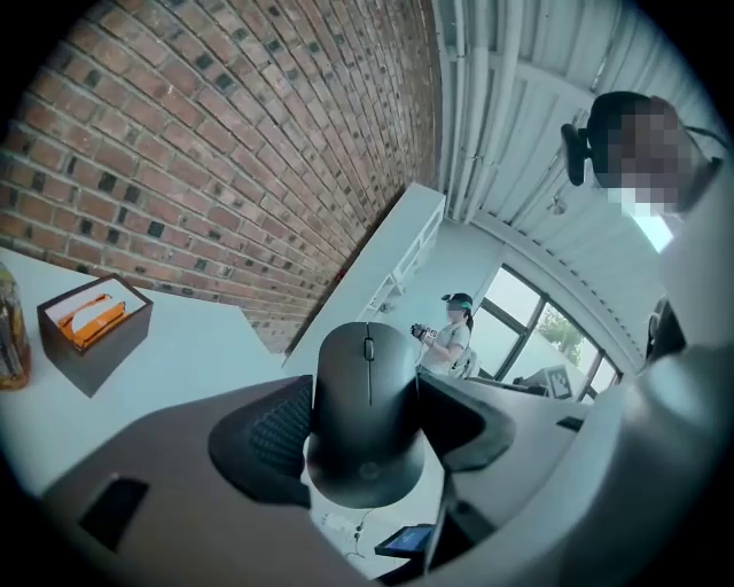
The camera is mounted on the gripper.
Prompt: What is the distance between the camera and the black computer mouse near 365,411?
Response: 7.1 centimetres

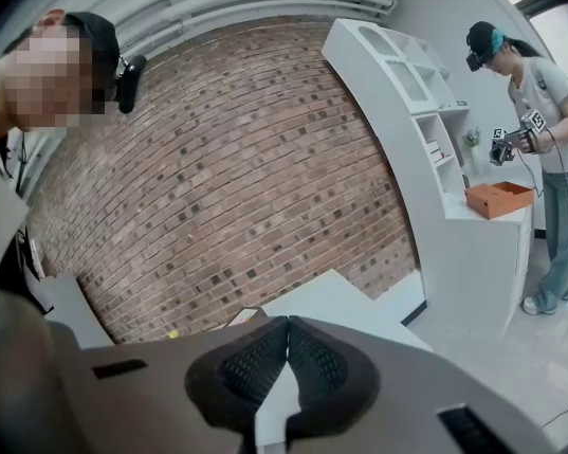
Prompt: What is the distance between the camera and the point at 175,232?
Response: 73.7 centimetres

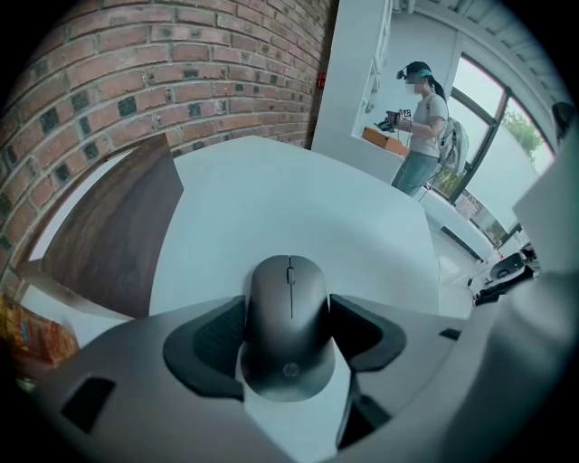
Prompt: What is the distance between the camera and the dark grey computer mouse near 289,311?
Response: 7.7 centimetres

